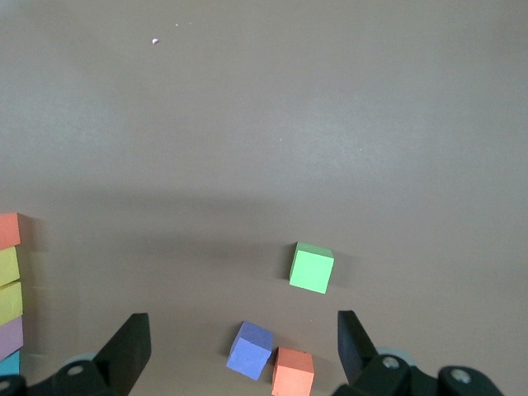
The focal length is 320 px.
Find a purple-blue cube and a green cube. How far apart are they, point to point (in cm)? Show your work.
Purple-blue cube: pixel (252, 346), depth ≈ 52.7 cm
Green cube: pixel (312, 264), depth ≈ 51.0 cm
Offset in the image plane ≈ 17.1 cm
Depth offset = 52.7 − 51.0 = 1.7 cm
Total distance = √(offset in the image plane² + depth offset²) = √(17.1² + 1.7²) = 17.2 cm
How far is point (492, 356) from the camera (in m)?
0.572
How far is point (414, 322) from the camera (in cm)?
57.1
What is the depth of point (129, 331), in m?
0.130
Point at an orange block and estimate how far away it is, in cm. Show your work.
Location: (294, 373)
Opposite edges: (274, 371), (313, 374)
Span in the image = √((313 − 274)² + (374 − 371)²) = 39 px
Real span ≈ 6.6 cm
Depth = focal length × real span ÷ span in the image = 320 × 6.6 ÷ 39 = 54.2 cm
